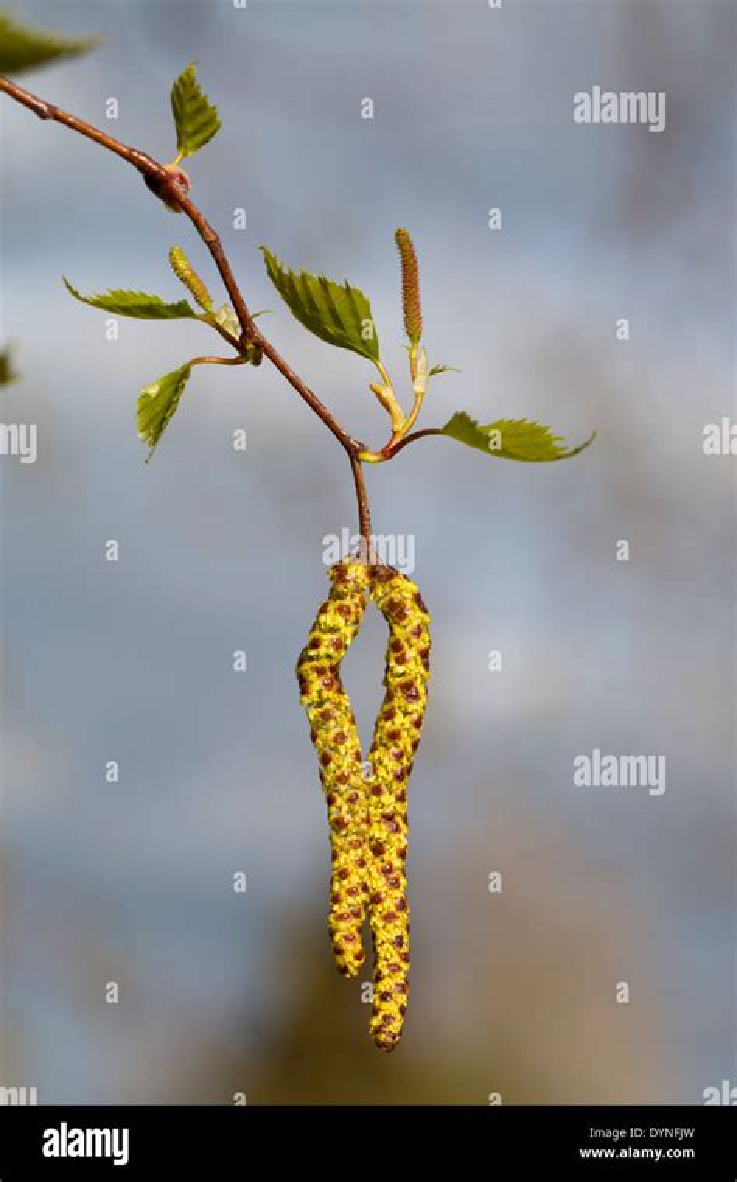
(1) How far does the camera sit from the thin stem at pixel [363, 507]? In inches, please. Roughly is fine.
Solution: Maybe 10 inches.
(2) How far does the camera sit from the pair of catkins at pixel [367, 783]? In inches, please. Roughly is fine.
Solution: Maybe 10 inches.
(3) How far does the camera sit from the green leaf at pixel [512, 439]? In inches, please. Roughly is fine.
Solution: Maybe 9 inches.
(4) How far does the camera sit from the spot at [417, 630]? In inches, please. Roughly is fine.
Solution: Maybe 10 inches.
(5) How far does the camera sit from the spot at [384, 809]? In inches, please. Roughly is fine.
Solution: Maybe 10 inches.
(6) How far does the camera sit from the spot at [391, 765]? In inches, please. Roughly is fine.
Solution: Maybe 10 inches.
